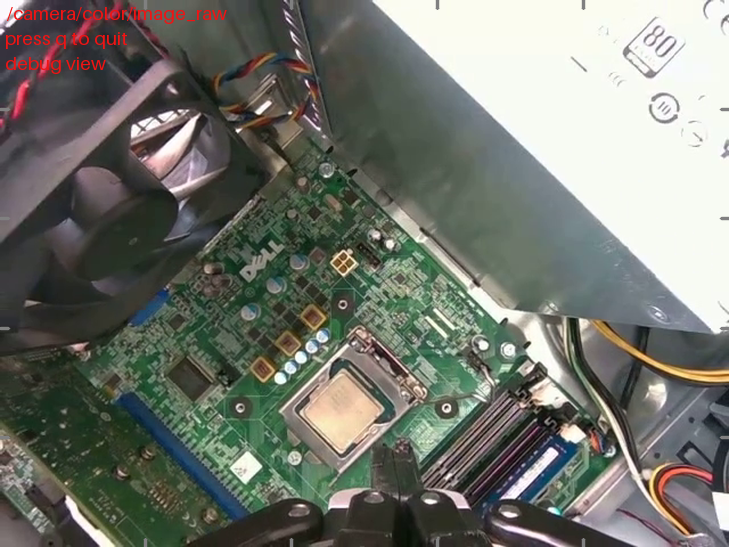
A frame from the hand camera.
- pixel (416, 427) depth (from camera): 22.8 centimeters
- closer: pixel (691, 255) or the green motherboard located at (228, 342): pixel (691, 255)
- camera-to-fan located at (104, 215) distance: 12.0 centimeters
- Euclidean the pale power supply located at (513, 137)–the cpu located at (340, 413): 16.7 centimeters
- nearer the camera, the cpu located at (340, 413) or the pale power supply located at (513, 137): the pale power supply
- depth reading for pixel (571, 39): 9.3 centimeters
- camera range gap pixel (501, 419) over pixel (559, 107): 13.3 centimeters
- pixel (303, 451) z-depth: 22.7 centimeters
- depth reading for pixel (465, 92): 9.4 centimeters
